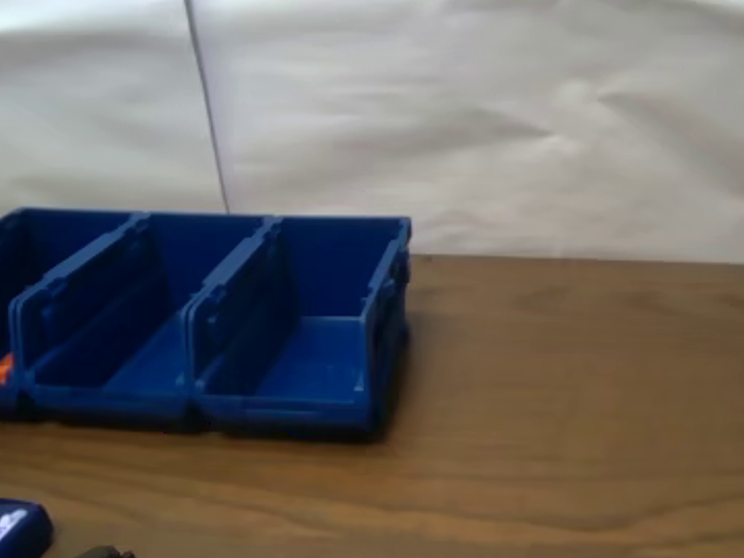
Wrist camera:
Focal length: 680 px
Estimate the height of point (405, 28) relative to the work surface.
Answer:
About 7 inches
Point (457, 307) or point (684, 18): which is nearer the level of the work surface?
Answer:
Point (457, 307)
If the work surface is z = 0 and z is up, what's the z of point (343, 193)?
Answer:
About 2 inches
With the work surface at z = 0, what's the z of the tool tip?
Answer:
About 7 inches
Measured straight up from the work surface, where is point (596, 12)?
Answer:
About 8 inches
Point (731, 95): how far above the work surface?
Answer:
About 5 inches
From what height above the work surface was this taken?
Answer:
About 10 inches
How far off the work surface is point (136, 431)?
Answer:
About 0 inches
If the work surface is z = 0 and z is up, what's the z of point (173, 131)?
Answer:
About 4 inches
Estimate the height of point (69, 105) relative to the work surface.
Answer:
About 5 inches
